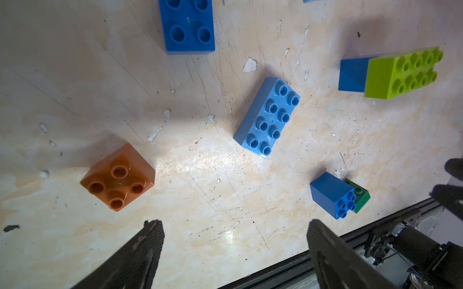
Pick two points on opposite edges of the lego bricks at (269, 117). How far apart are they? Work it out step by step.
True size ≈ 3.5 cm
Opposite edges: (250, 106), (284, 125)
Apparent size = √((284 - 250)² + (125 - 106)²) = 39 px
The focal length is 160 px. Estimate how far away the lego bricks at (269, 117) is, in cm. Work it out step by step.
Depth = focal length × true size / apparent size = 160 × 3.5 / 39 = 14.4 cm
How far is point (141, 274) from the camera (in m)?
0.079
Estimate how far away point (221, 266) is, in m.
0.204
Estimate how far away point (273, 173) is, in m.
0.190
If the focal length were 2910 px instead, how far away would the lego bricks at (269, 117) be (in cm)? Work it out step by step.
Depth = focal length × true size / apparent size = 2910 × 3.5 / 39 = 261.2 cm
